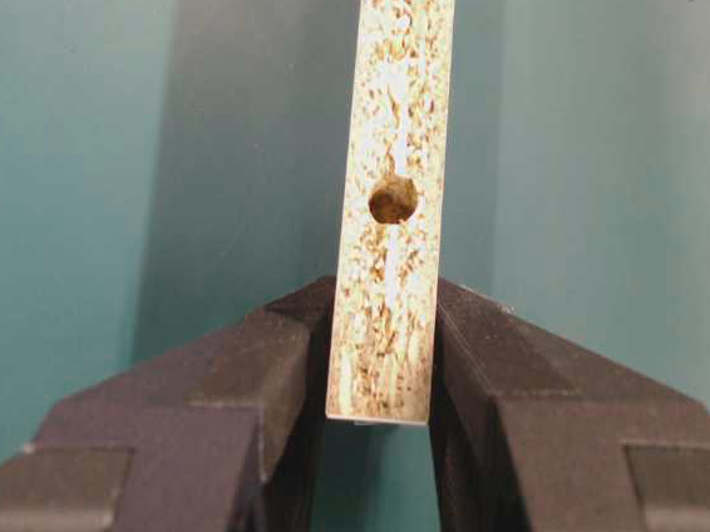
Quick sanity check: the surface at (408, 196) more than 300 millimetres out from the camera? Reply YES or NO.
NO
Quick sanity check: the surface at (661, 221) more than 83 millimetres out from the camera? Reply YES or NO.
YES
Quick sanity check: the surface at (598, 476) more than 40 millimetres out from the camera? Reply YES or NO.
YES
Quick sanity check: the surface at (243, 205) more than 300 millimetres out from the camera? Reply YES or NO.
NO
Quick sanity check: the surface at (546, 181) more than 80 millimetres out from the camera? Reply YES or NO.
YES
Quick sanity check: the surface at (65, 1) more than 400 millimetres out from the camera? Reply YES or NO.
NO
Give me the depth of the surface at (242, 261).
about 167 millimetres
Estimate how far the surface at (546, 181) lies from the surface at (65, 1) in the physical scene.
about 113 millimetres
